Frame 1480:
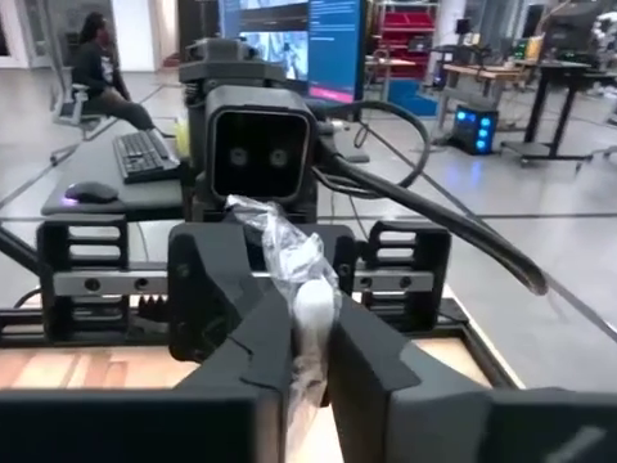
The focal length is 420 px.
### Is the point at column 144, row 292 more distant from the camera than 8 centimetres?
Yes.

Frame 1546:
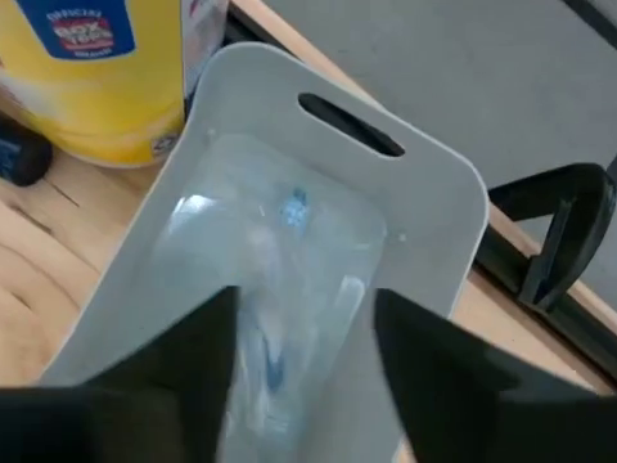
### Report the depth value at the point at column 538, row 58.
143.2 centimetres.

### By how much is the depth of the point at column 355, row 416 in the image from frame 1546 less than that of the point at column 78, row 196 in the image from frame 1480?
72.4 centimetres.

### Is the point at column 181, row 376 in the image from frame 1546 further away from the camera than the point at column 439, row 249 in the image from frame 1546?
No.

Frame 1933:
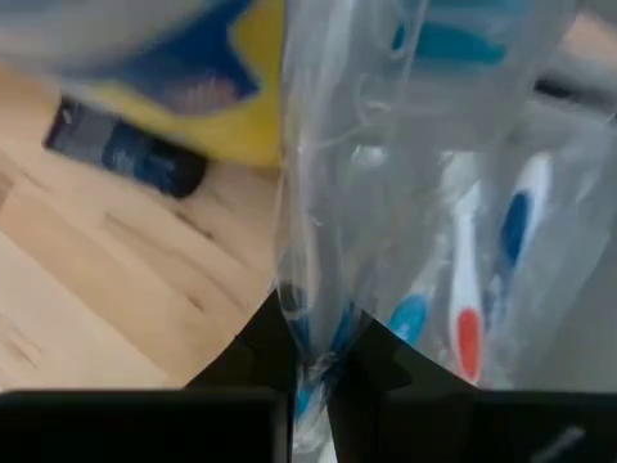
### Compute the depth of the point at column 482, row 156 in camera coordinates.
18.3 centimetres.

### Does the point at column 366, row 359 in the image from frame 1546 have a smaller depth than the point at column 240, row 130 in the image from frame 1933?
No.

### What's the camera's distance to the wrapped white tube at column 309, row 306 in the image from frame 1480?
9.1 centimetres.

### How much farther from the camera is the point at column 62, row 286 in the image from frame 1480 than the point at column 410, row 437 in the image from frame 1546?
7.8 centimetres.

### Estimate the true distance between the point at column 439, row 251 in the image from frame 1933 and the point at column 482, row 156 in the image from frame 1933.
4.4 centimetres.

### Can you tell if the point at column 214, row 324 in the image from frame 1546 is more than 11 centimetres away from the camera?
No.

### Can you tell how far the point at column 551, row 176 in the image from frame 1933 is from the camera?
17.9 centimetres.

